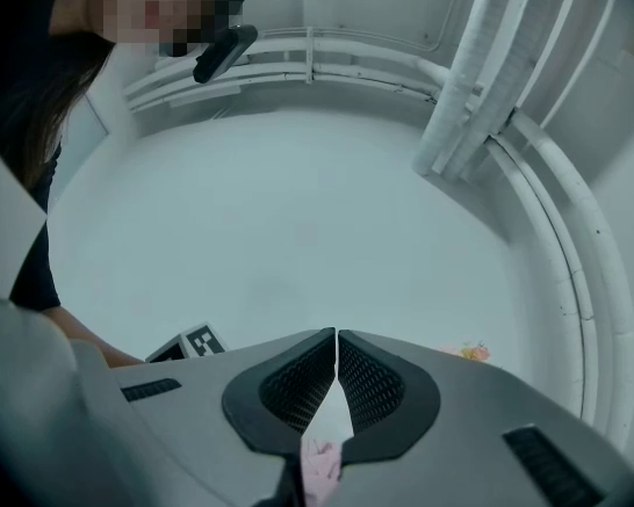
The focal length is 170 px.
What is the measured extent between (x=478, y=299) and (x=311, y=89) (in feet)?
7.021

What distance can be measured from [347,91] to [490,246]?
187.7 centimetres

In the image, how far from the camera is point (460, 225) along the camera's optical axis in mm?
682

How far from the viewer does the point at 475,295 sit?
54.5 centimetres

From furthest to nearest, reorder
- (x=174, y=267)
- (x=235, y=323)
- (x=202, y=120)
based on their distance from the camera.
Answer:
(x=202, y=120), (x=174, y=267), (x=235, y=323)

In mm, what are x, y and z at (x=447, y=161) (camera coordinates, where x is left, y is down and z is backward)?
(-733, -516, -754)

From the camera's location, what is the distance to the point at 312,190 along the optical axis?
2.481 ft

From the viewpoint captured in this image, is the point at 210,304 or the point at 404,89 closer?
the point at 210,304

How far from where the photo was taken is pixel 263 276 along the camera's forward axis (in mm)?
601

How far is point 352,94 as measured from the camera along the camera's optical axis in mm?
1307

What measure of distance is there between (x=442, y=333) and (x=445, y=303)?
0.367 ft

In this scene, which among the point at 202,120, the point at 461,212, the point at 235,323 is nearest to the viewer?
the point at 235,323

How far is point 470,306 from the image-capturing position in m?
0.529

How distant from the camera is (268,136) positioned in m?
0.963

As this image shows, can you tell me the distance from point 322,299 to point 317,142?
0.888m

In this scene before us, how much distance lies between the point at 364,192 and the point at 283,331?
655mm

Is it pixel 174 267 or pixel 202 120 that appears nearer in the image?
pixel 174 267

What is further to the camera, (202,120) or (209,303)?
(202,120)

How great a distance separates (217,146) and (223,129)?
0.817ft

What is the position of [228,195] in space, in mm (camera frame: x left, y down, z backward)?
(417, -262, -755)

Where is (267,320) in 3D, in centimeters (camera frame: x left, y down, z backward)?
(15.8, 21.4, -54.2)

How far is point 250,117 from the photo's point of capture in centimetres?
109.9

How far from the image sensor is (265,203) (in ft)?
2.394
